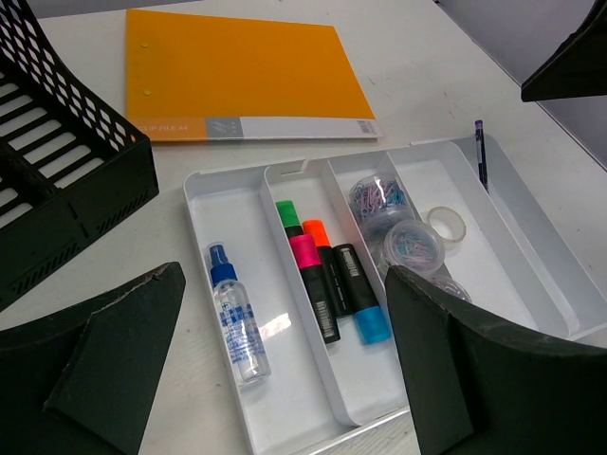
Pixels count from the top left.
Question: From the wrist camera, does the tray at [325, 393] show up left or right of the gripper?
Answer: Right

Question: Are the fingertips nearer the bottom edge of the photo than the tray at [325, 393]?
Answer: No

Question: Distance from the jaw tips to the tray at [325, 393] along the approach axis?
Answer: Roughly 1.7 centimeters

